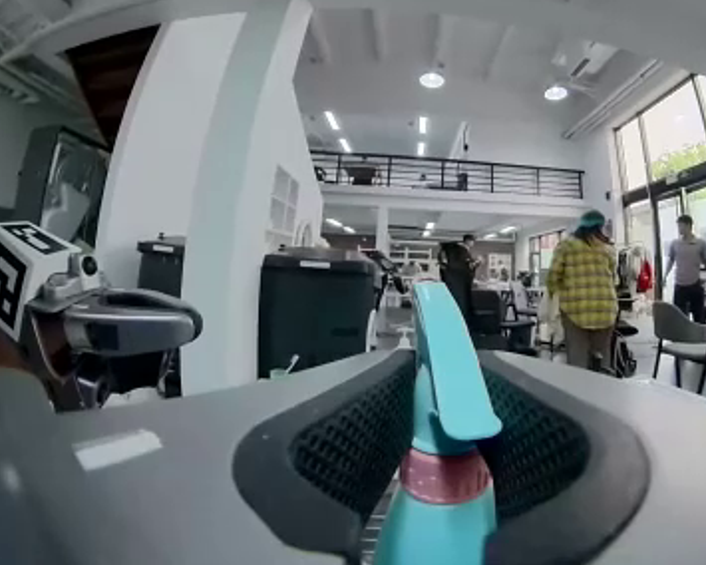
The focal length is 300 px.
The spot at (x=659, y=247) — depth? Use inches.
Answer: 152.5 inches
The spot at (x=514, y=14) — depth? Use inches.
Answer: 38.6 inches
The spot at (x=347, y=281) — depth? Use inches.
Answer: 57.2 inches
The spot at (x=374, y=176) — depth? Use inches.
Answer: 277.0 inches
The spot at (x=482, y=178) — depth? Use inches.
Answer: 254.9 inches
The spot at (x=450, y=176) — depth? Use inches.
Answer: 265.8 inches
